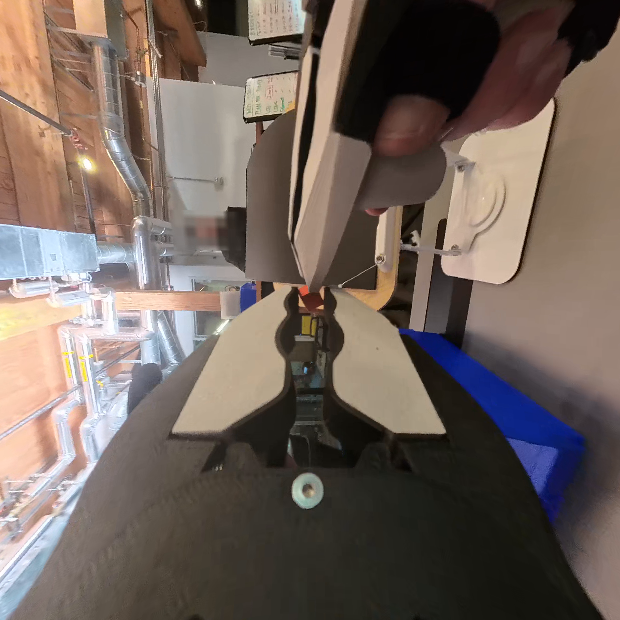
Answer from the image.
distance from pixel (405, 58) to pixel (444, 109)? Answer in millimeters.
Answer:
20 mm
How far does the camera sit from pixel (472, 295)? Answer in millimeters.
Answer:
418 mm
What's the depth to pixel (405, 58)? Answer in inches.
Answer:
2.9 in
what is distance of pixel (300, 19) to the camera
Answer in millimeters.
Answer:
1253 mm
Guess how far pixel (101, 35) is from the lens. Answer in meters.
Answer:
2.331 m
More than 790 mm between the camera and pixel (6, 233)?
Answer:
Yes
